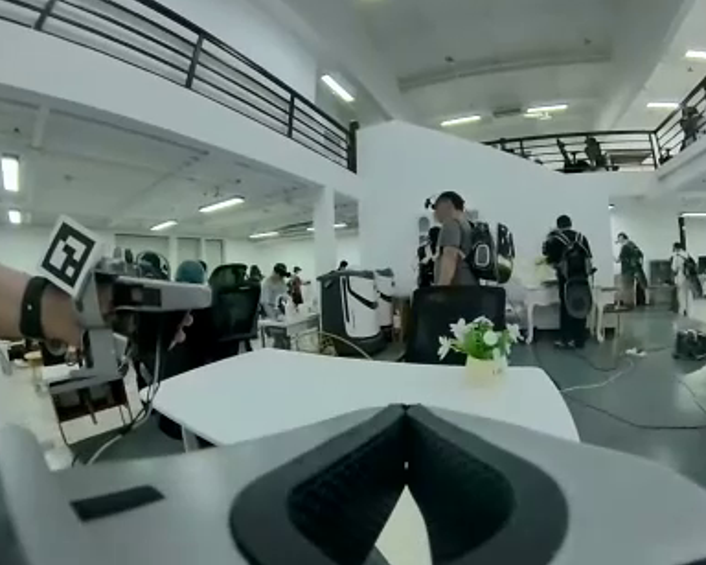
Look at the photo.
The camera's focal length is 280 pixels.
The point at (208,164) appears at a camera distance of 3.49 m.
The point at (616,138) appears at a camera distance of 3.61 m.
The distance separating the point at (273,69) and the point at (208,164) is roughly 1.71 m.
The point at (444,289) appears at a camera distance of 1.39 m.
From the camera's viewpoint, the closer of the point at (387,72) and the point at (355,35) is the point at (355,35).
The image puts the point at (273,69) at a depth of 3.47 m.
